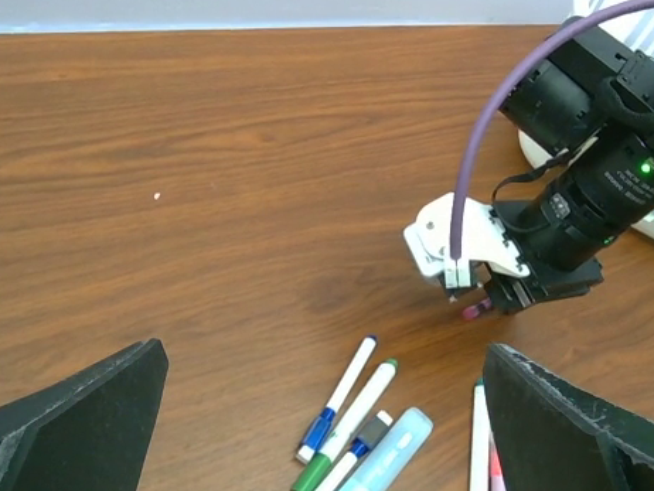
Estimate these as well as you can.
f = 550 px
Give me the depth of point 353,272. It's 46.8cm away.
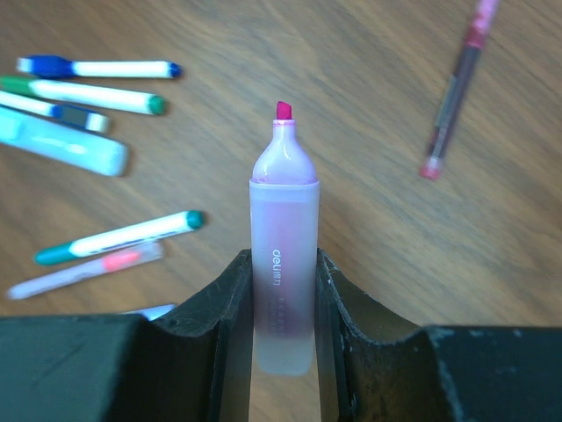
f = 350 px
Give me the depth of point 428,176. It's 20.4cm away.
